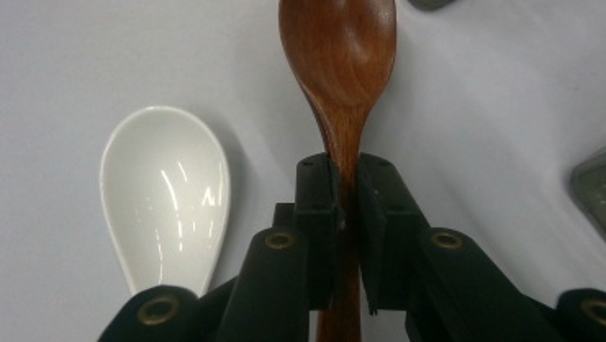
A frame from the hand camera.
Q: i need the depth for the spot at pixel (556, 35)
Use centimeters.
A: 15.1 cm
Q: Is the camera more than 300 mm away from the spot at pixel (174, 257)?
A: No
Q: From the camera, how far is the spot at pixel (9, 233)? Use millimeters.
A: 128 mm
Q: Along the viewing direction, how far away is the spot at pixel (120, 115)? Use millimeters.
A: 141 mm
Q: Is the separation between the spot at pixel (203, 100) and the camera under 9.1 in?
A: Yes
